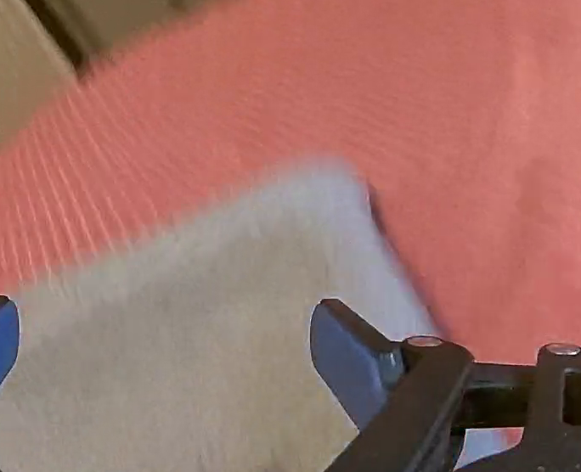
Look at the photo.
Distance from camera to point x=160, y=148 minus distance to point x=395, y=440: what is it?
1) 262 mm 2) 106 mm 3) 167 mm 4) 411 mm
4
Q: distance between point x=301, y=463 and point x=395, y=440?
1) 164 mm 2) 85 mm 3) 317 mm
1
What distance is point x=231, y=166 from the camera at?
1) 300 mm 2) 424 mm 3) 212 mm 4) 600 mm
2
